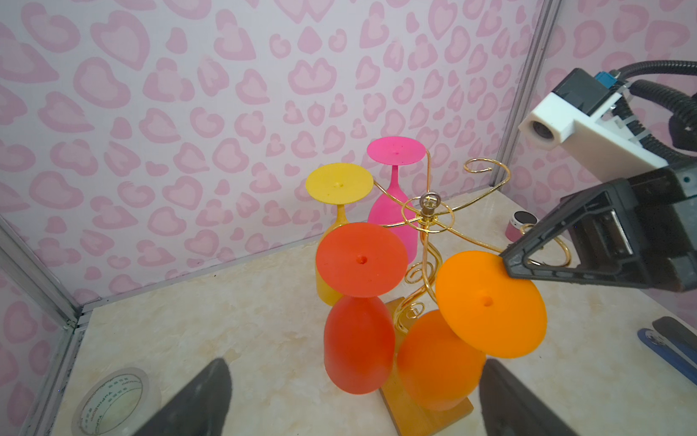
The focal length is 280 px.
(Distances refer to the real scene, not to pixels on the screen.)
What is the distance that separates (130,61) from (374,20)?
445mm

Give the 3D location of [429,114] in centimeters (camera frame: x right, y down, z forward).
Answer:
(21.0, -25.3, 73.4)

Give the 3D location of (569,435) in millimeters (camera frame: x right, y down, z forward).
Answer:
(48, 44, 62)

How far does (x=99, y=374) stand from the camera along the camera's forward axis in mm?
512

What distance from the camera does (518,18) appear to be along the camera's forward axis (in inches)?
26.82

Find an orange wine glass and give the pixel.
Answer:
[491,304]

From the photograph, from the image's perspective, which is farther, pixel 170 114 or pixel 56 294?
pixel 56 294

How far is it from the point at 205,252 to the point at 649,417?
88.1 cm

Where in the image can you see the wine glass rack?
(428,203)

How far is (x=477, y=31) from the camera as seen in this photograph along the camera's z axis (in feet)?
2.174

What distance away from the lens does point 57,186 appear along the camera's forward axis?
51.4cm

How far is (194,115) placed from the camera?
53.9cm

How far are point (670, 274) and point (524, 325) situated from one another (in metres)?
0.085

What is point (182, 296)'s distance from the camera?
634 mm

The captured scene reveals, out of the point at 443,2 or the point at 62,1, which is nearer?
the point at 62,1

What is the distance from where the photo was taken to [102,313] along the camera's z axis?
608 millimetres

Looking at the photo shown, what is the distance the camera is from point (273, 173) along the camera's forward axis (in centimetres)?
65.9

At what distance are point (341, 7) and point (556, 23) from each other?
55.8 cm

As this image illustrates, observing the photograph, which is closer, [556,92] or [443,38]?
[556,92]
